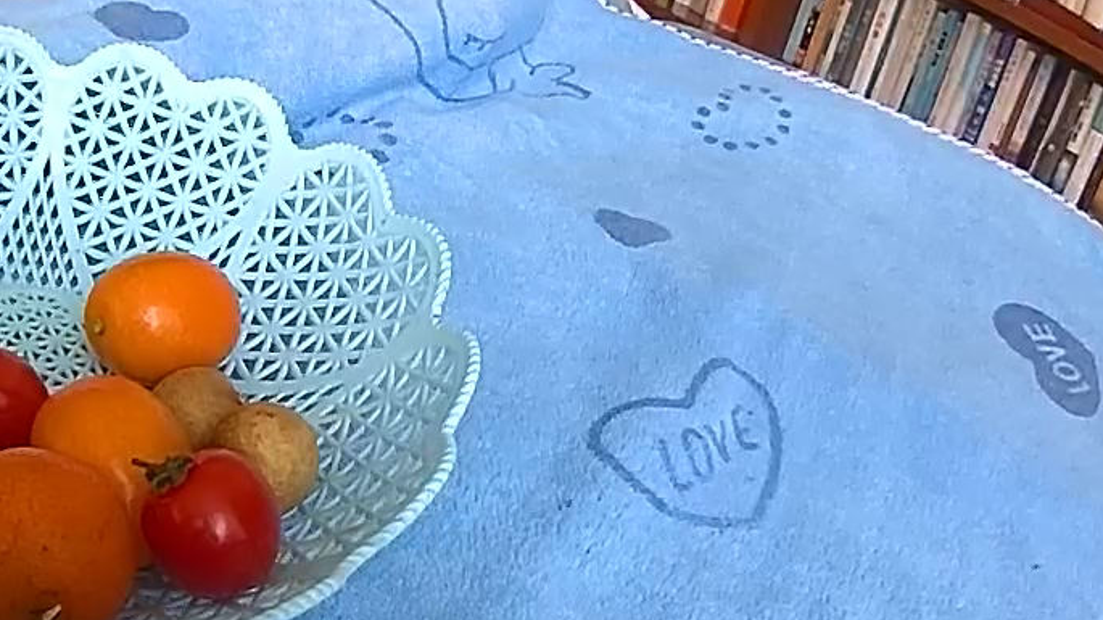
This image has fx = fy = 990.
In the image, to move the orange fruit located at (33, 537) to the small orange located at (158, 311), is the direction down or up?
up
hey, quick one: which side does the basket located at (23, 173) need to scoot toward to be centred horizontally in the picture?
right
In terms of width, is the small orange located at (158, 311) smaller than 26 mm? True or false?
false
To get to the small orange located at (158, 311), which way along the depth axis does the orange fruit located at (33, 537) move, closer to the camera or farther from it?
farther
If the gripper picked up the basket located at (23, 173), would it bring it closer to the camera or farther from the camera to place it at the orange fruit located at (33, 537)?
closer
